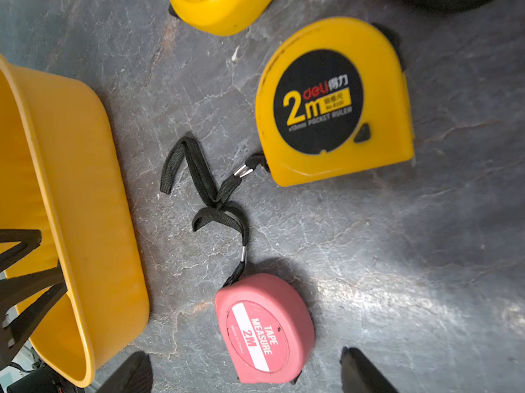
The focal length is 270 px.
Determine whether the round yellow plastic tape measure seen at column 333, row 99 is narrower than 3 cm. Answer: nope
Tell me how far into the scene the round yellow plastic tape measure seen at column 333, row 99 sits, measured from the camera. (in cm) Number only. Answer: 10.0
